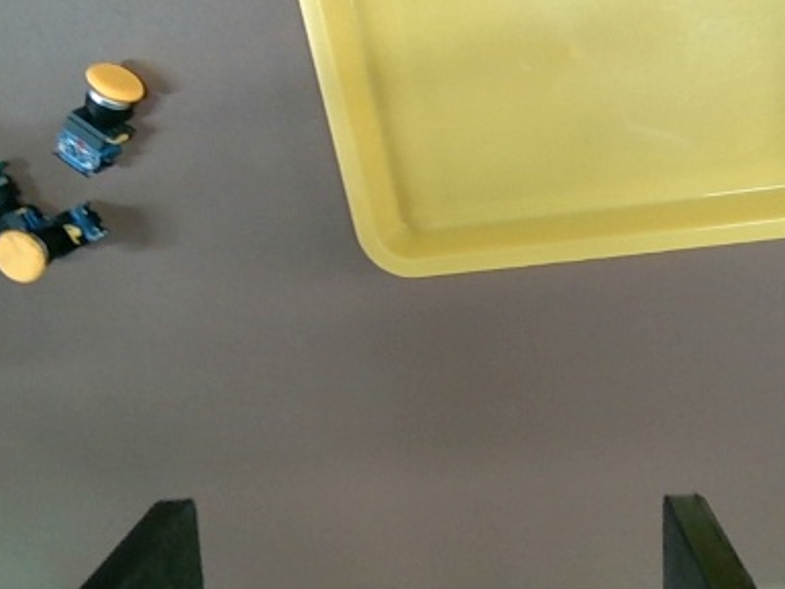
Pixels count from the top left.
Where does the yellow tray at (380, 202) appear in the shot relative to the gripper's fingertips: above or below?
above

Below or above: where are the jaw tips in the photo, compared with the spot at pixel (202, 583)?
above

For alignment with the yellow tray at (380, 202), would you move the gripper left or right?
left

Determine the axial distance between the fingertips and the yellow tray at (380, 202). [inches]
about 15.4 in

